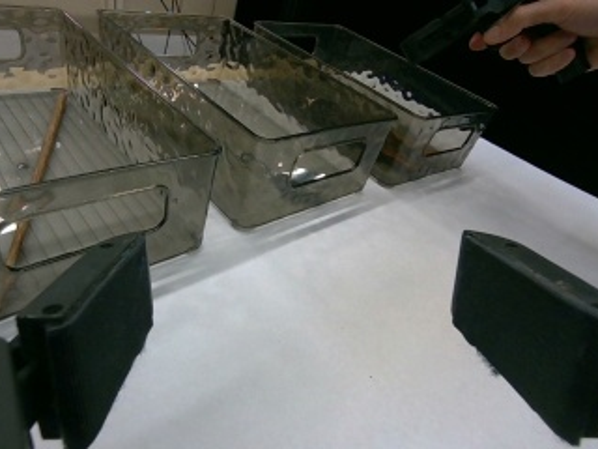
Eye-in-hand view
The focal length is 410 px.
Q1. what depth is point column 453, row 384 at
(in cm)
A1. approx. 24.2 centimetres

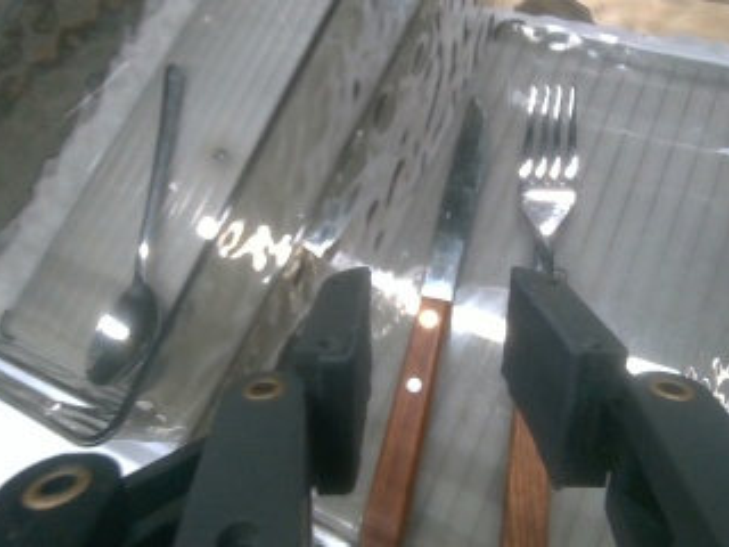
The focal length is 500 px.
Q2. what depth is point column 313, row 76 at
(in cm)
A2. approx. 18.4 centimetres

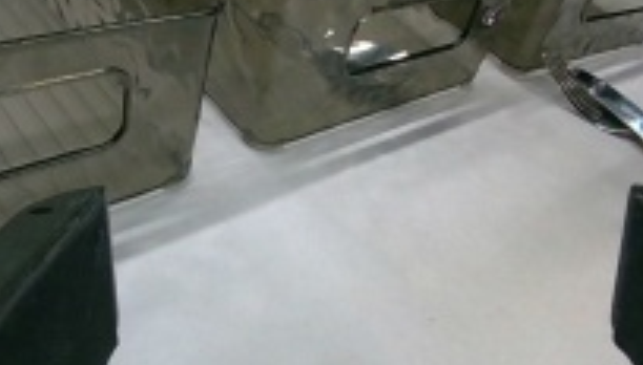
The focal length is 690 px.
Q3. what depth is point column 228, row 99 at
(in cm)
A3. approx. 29.2 centimetres

